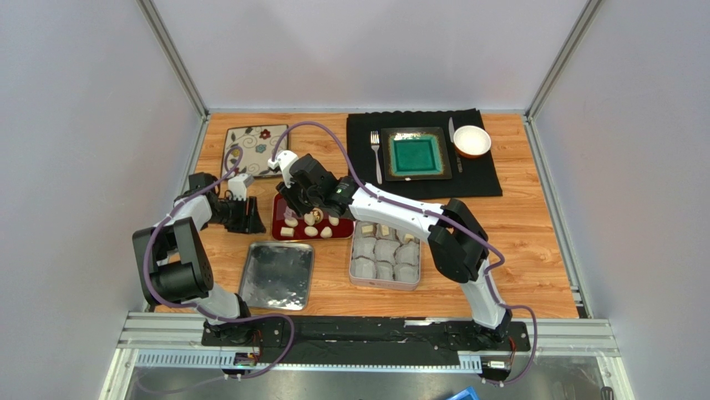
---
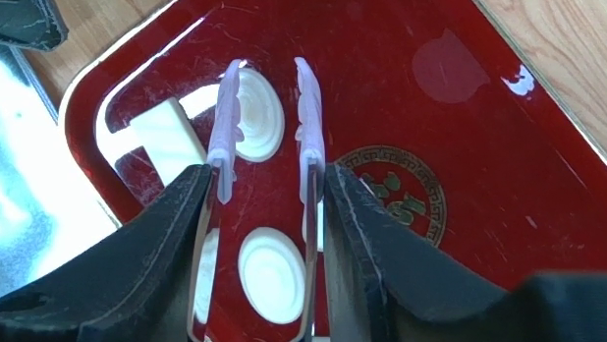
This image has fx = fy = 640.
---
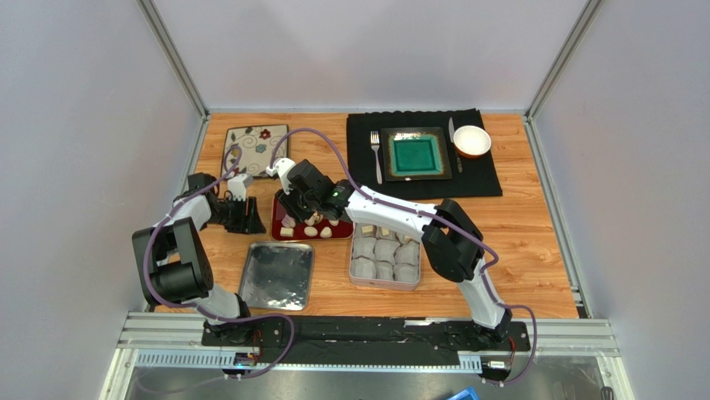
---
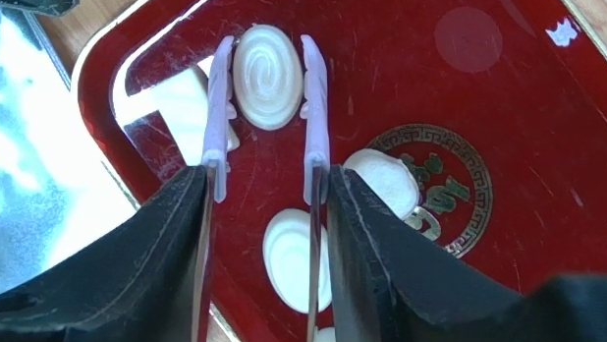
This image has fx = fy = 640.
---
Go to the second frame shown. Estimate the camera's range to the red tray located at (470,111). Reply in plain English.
Depth: 267 millimetres.

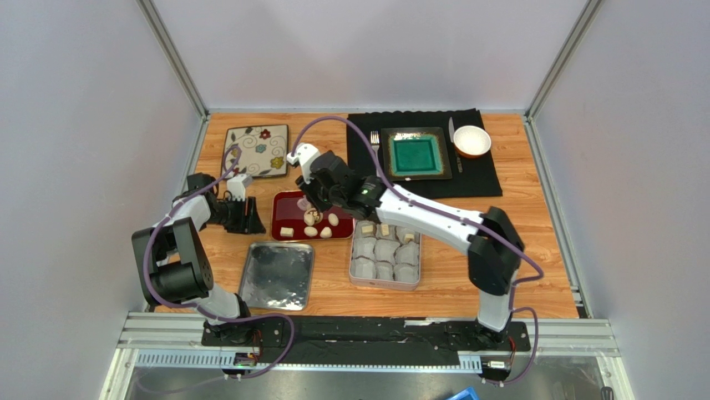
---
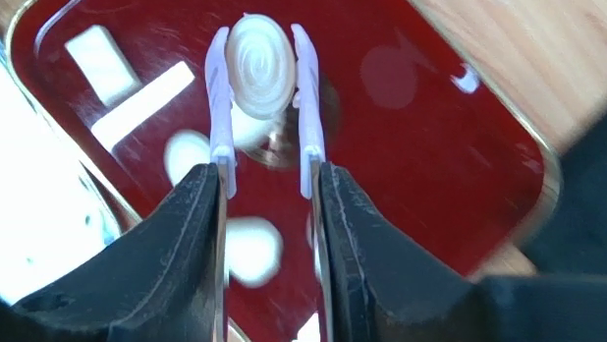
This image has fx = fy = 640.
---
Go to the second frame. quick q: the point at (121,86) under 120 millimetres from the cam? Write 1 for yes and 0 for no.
0

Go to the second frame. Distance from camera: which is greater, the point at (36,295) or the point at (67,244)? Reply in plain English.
My answer is the point at (67,244).

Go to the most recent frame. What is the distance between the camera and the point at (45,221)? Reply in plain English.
305 millimetres from the camera.

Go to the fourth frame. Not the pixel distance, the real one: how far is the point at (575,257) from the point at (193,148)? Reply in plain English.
Approximately 150 millimetres.

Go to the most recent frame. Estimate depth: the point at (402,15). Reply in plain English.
It's roughly 311 millimetres from the lens.

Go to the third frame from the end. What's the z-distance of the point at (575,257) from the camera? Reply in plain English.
Roughly 248 millimetres from the viewpoint.

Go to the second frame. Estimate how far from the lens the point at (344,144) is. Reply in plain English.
The camera is 267 millimetres from the point at (344,144).

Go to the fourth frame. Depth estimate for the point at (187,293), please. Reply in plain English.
The camera is 101 millimetres from the point at (187,293).

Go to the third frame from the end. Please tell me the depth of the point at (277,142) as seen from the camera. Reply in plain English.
Its depth is about 244 millimetres.

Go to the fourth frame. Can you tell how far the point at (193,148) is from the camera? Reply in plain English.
Estimated at 239 millimetres.

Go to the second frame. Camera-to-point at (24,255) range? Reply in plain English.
It's about 268 millimetres away.

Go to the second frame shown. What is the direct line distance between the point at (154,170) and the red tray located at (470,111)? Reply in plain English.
About 134 millimetres.

